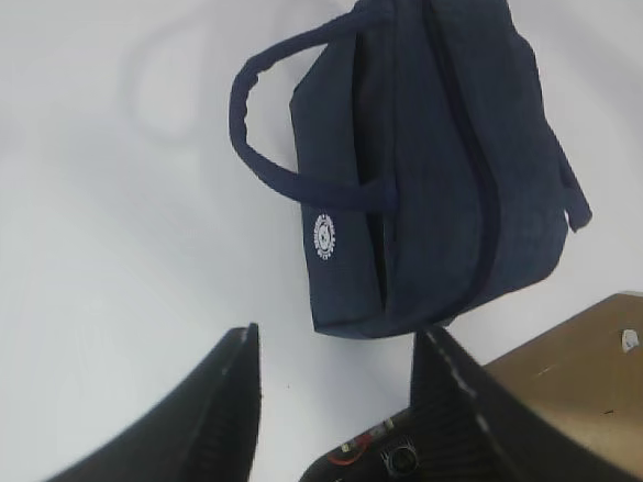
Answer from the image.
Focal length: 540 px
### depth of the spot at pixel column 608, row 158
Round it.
Roughly 0.54 metres.

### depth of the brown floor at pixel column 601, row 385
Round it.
Roughly 0.48 metres.

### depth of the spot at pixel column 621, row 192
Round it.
Roughly 0.53 metres.

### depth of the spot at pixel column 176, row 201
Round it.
Roughly 0.46 metres.

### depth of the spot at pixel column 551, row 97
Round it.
Roughly 0.55 metres.

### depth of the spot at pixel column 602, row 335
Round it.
Roughly 0.49 metres.

